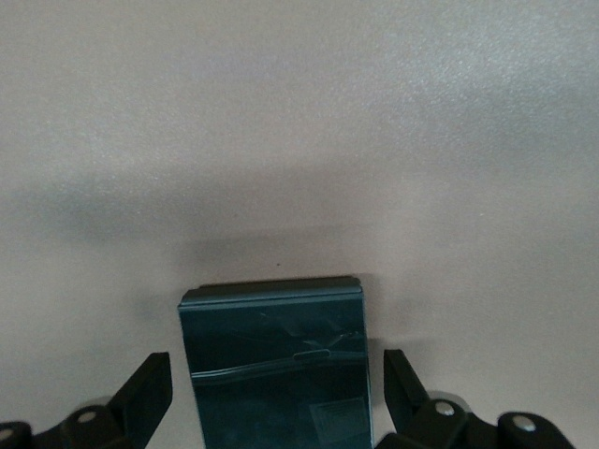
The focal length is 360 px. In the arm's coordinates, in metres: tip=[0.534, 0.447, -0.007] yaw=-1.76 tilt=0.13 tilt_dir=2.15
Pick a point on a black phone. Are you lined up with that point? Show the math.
Black phone: pixel (274, 365)
Where the gripper would land: (277, 357)
Offset right in the image ≈ 0.003 m
Offset up in the image ≈ 0.011 m, after correcting for the viewing angle (in raw pixels, the point is below the landing spot)
Image right, in the arm's axes = (cos(yaw), sin(yaw)) = (cos(-1.76), sin(-1.76)) = (-0.188, -0.982)
Image up, in the arm's axes = (-sin(yaw), cos(yaw)) = (0.982, -0.188)
Move = offset right × image right + offset up × image up = 0.003 × (-0.188, -0.982) + 0.011 × (0.982, -0.188) = (0.010, -0.005) m
Goal = tip + move = (0.534, 0.447) + (0.010, -0.005) = (0.544, 0.442) m
Length of the move = √(0.010² + (-0.005)²) = 0.011 m
Lined up (within 0.02 m)? 0.011 < 0.02, so yes
